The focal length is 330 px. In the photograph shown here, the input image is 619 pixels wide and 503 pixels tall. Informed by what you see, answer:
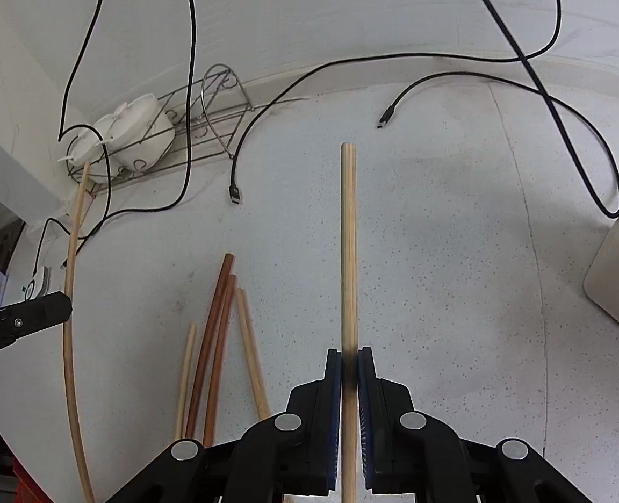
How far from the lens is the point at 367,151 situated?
30.1 centimetres

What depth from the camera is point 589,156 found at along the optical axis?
0.216 meters

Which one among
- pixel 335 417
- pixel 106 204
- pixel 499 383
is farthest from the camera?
pixel 106 204

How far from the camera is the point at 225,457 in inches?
2.72

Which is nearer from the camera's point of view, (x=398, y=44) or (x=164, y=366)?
(x=164, y=366)

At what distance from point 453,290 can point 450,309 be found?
0.013 metres

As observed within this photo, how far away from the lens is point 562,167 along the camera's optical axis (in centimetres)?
22.1

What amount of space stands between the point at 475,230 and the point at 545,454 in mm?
168

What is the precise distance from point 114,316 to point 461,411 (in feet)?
1.129

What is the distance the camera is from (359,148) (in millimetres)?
307

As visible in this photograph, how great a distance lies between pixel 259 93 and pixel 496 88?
285mm

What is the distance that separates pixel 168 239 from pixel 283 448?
0.313 metres

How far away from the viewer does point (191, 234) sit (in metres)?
0.329

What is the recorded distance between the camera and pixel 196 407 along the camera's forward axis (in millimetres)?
229

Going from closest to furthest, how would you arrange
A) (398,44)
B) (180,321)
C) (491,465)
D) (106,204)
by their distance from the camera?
1. (491,465)
2. (180,321)
3. (398,44)
4. (106,204)

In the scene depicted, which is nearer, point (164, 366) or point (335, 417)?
point (335, 417)

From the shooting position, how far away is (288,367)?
223 mm

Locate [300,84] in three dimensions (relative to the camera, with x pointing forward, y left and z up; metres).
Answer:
(0.371, 0.016, 0.206)

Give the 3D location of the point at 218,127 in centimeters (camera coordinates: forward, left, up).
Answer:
(41.3, 12.4, 16.7)

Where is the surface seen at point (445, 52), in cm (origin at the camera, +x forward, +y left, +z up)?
(30.0, -14.4, 22.8)

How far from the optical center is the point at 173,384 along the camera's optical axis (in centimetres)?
24.9

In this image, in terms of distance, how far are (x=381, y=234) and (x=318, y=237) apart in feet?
0.167
